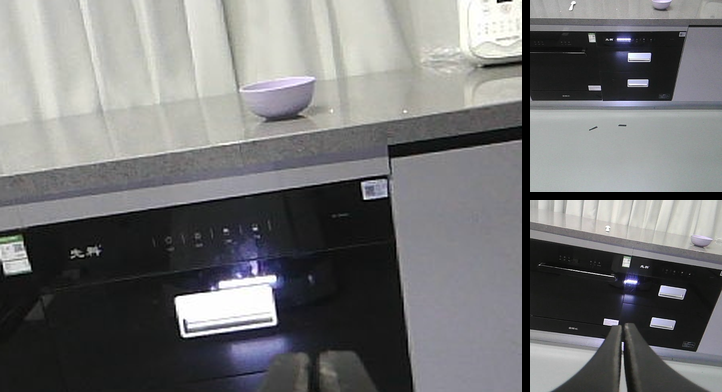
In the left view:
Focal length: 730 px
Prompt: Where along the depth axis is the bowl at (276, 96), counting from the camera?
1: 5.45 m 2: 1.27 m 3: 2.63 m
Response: 2

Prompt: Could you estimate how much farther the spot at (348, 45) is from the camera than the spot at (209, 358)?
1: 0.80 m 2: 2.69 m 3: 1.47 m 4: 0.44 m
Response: 4

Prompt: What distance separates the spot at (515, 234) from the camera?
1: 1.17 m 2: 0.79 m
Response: 1

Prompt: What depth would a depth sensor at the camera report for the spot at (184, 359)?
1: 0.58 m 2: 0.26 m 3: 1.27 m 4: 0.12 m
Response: 3

